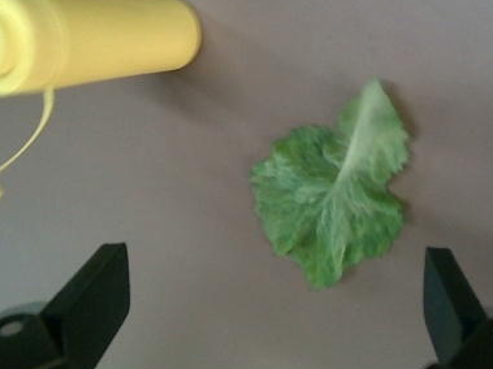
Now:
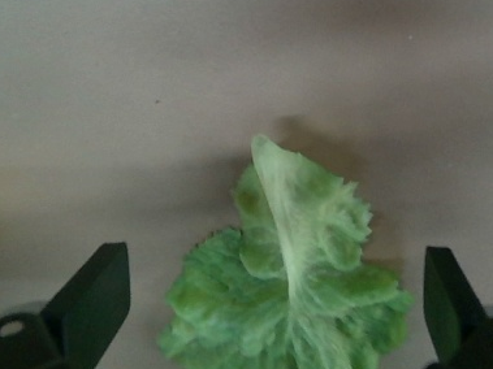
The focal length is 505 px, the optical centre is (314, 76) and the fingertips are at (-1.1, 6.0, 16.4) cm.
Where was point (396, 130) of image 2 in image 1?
[448, 121]
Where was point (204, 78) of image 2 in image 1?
[361, 37]
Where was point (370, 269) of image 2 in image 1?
[388, 196]
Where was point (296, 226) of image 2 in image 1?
[364, 136]
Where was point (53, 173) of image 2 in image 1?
[253, 44]
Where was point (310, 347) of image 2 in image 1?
[330, 218]
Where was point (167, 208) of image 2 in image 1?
[299, 97]
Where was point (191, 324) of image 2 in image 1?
[277, 164]
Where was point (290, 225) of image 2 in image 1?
[361, 134]
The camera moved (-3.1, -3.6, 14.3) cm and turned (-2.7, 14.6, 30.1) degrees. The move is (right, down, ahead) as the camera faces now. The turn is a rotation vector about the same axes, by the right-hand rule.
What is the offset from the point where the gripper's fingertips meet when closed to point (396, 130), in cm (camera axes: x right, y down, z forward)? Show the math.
Same point in image 1: (448, 121)
Lens distortion: small
Without the rotation = (448, 121) rotated by (2.7, -14.6, -30.1) degrees = (320, 59)
Parallax in x = 320 - 396 = -76 px
Pixels from centre = 320 - 314 = 6 px
Depth = (focal length * move right - pixels from centre * move ahead) / parallax = (505 * (-3.1) - 6 * 14.3) / (-76) = (-1565.5 - 85.8) / (-76) = -1651.3 / (-76) = 21.7 cm
Right of the camera = (x - centre x) * depth / focal length = (396 - 314) * 21.7 / 505 = 3.5 cm
Down from the camera = (y - centre y) * depth / focal length = (130 - 76) * 21.7 / 505 = 2.3 cm
Offset = (right, down, depth) - fingertips = (3.5, 2.3, 21.7) - (-1.1, 6.0, 16.4) = (4.6, -3.7, 5.3) cm
Between the fingers? no
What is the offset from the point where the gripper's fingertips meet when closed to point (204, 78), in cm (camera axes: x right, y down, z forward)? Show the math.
Same point in image 1: (361, 37)
Lens distortion: small
Without the rotation = (361, 37) rotated by (2.7, -14.6, -30.1) degrees = (204, 28)
Parallax in y = 28 - 78 = -50 px
Pixels from centre = 28 - 76 = -48 px
Depth = (focal length * move down - pixels from centre * move ahead) / parallax = (505 * (-3.6) - (-48) * 14.3) / (-50) = (-1818 - (-686.4)) / (-50) = -1131.6 / (-50) = 22.6 cm
Right of the camera = (x - centre x) * depth / focal length = (204 - 314) * 22.6 / 505 = -4.9 cm
Down from the camera = (y - centre y) * depth / focal length = (78 - 76) * 22.6 / 505 = 0.1 cm
Offset = (right, down, depth) - fingertips = (-4.9, 0.1, 22.6) - (-1.1, 6.0, 16.4) = (-3.8, -5.9, 6.2) cm
Between the fingers? no
